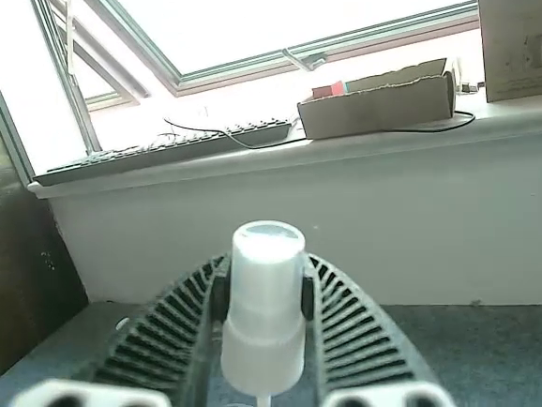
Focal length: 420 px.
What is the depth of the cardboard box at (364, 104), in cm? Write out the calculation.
Physical size: about 17.5 cm
Edge pixels: (301, 118), (455, 86)
Size in pixels = sqrt((455 - 301)^2 + (118 - 86)^2) = 157 px
Depth = focal length * physical size / size in pixels = 420 * 17.5 / 157 = 46.8 cm
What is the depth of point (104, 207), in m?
0.727
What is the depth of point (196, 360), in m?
0.087
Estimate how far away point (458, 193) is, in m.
0.513
